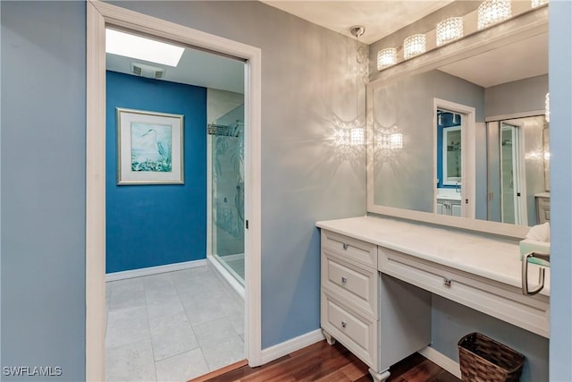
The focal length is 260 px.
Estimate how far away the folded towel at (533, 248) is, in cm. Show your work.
Edge pixels: (519, 252), (550, 252)
Actual size ~ 11.4 cm
Size in pixels = 550 - 519 = 31 px
Depth = focal length * actual size / size in pixels = 260 * 11.4 / 31 = 95.6 cm
